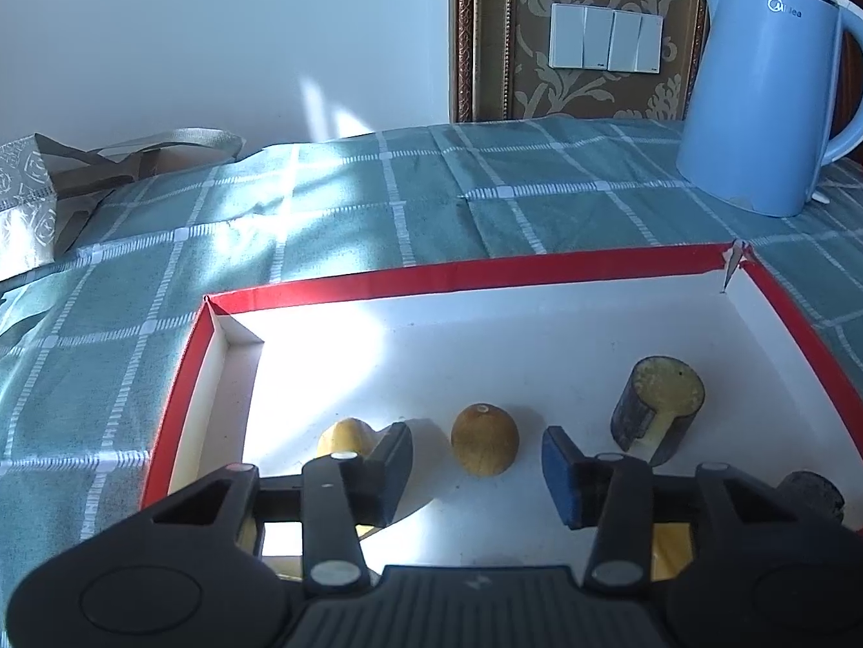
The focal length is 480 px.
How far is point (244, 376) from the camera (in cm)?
22.7
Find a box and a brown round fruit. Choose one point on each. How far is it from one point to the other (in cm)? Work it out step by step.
Box: at (544, 338), depth ~ 25.2 cm
Brown round fruit: at (483, 437), depth ~ 18.0 cm
Difference across the image ~ 4.8 cm
Depth difference = 25.2 - 18.0 = 7.2 cm
Total distance = sqrt(difference across the image**2 + depth difference**2) = sqrt(4.8**2 + 7.2**2) = 8.7 cm
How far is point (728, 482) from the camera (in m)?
0.085
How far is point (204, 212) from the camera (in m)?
0.363
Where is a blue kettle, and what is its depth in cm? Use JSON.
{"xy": [756, 145], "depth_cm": 36.7}
